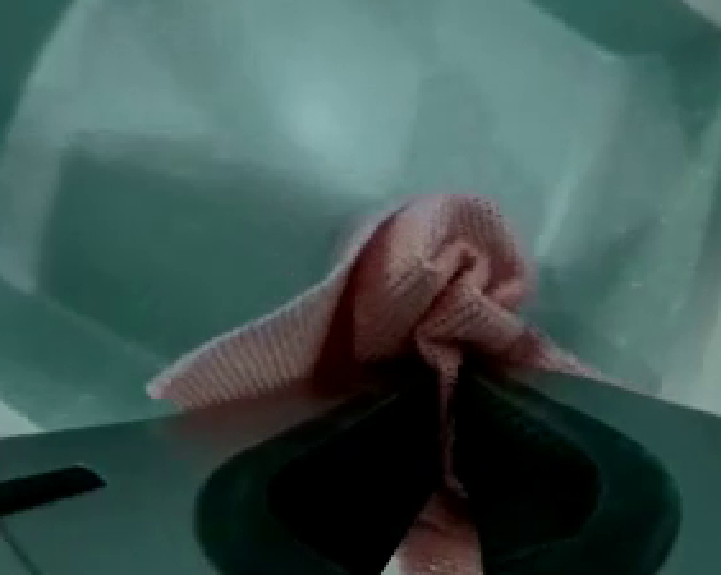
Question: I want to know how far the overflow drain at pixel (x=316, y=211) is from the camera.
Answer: I don't see the overflow drain anywhere in the frame.

Question: Is there a pink scrubber cloth in this image? Return a boolean.
Answer: true

